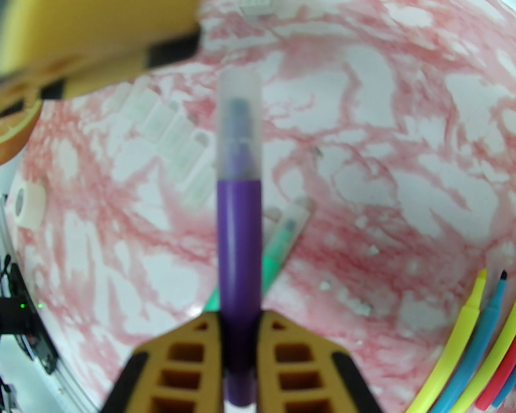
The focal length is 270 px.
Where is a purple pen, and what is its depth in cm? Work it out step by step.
Pixel: (239, 101)
Opposite edges: (217, 237), (261, 237)
Apparent size = 261 - 217 = 44 px
True size ≈ 1.4 cm
Depth = focal length × true size / apparent size = 270 × 1.4 / 44 = 8.6 cm
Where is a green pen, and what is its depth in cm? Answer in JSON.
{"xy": [296, 215], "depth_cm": 16.8}
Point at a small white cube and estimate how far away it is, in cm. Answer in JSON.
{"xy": [251, 7], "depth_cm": 21.6}
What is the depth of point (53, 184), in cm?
29.9
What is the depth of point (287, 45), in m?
0.204
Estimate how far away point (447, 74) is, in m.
0.144
